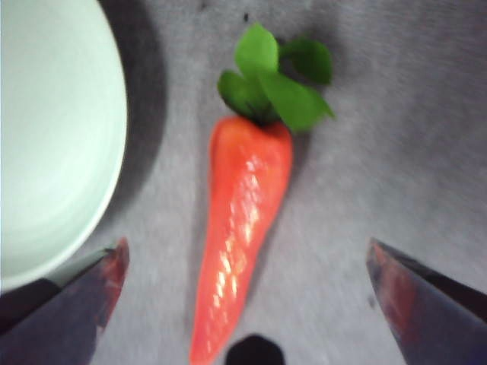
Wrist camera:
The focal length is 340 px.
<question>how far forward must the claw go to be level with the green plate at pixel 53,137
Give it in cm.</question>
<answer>9.0 centimetres</answer>
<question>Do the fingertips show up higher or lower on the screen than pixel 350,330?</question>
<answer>higher</answer>
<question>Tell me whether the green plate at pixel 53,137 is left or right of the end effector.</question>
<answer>left</answer>
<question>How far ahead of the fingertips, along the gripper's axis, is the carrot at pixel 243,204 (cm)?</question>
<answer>3.3 centimetres</answer>
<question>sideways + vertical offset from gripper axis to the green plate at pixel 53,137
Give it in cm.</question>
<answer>left: 11.8 centimetres, up: 2.2 centimetres</answer>
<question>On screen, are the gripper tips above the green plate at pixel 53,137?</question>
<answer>no</answer>
